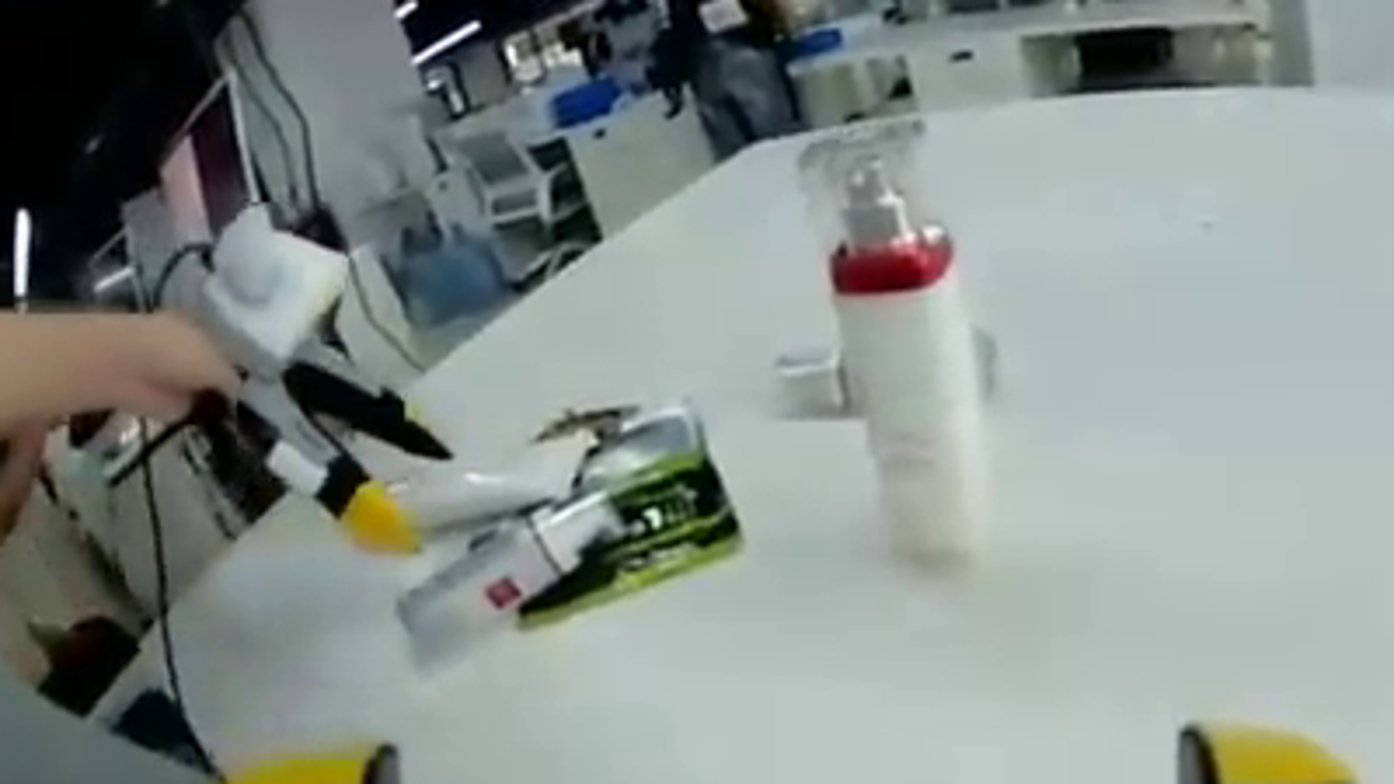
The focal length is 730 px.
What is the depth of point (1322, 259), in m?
0.389
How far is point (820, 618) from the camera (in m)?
0.279
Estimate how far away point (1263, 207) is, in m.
0.481
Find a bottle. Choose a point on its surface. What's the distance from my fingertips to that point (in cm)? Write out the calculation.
Where the fingertips would meet: pixel (849, 718), depth: about 12.8 cm
Bottle: pixel (900, 294), depth: about 22.6 cm
Forward = object depth - fingertip depth = 22.6 - 12.8 = 9.8 cm
Right of the fingertips: about 2.4 cm
Down from the fingertips: about -9.5 cm
Total distance = sqrt(forward^2 + right^2 + down^2) = sqrt(9.8^2 + 2.4^2 + (-9.5)^2) = 13.9 cm
